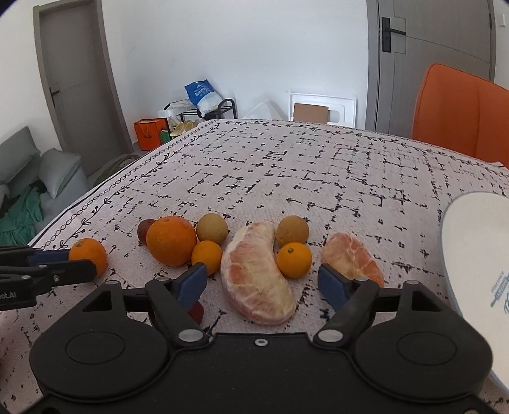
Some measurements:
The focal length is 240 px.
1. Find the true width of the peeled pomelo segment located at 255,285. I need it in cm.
Approx. 3.8 cm
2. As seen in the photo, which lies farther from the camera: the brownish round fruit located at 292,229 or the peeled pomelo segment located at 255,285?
The brownish round fruit
